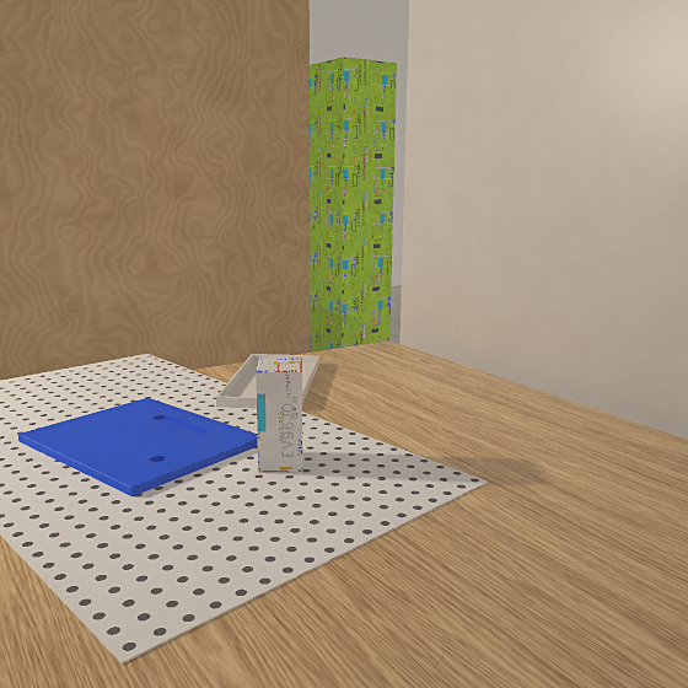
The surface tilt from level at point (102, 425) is 0°.
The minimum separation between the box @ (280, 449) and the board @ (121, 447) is 1.4 cm.
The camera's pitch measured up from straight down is 76°.
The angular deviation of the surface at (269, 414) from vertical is 0°.
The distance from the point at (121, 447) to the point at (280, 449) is 15.9 cm.
